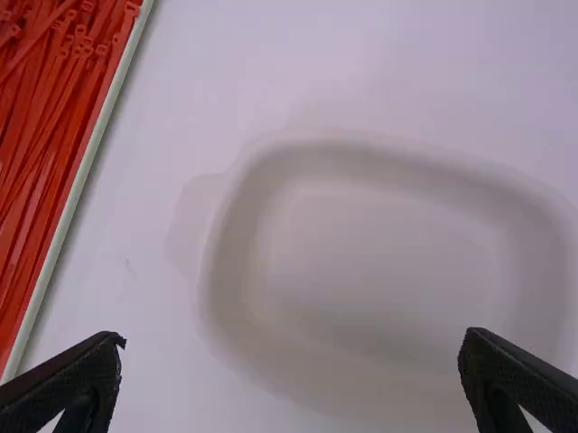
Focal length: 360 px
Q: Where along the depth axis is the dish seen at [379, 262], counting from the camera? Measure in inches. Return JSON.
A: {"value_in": 8.7}
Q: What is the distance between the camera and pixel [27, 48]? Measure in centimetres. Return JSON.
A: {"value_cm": 27.4}
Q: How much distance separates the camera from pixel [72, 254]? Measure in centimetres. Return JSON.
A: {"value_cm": 25.9}
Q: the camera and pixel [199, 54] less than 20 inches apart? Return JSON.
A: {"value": true}
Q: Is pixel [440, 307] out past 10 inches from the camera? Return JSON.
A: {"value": false}
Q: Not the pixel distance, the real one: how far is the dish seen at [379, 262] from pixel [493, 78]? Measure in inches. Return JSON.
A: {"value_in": 5.6}
